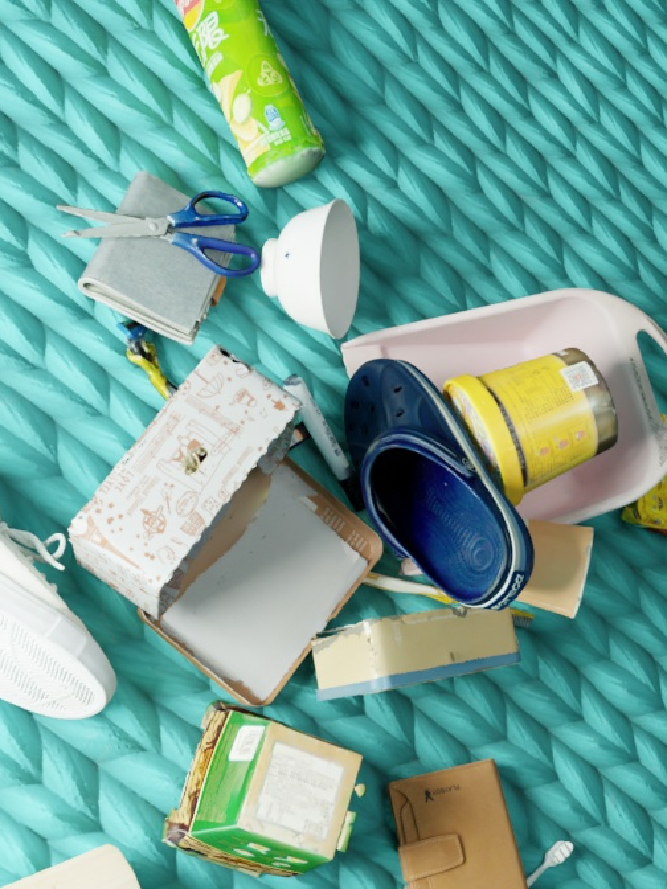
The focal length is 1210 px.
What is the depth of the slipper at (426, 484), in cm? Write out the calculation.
Opposite edges: (355, 371), (501, 609)
True span across the line of sight ≈ 22.3 cm
Span in the image = √((501 − 355)² + (609 − 371)²) = 279 px
Depth = focal length × true span ÷ span in the image = 1210 × 22.3 ÷ 279 = 96.7 cm
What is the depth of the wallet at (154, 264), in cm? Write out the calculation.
Opposite edges: (186, 196), (122, 315)
True span across the line of sight ≈ 11.1 cm
Span in the image = √((186 − 122)² + (315 − 196)²) = 135 px
Depth = focal length × true span ÷ span in the image = 1210 × 11.1 ÷ 135 = 99.5 cm
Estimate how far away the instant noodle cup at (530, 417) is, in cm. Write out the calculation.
Opposite edges: (479, 447), (600, 374)
True span across the line of sight ≈ 11.8 cm
Span in the image = √((600 − 479)² + (447 − 374)²) = 141 px
Depth = focal length × true span ÷ span in the image = 1210 × 11.8 ÷ 141 = 101.3 cm
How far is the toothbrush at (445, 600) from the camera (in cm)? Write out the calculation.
Opposite edges: (365, 577), (533, 620)
True span across the line of sight ≈ 15.1 cm
Span in the image = √((533 − 365)² + (620 − 577)²) = 173 px
Depth = focal length × true span ÷ span in the image = 1210 × 15.1 ÷ 173 = 105.6 cm
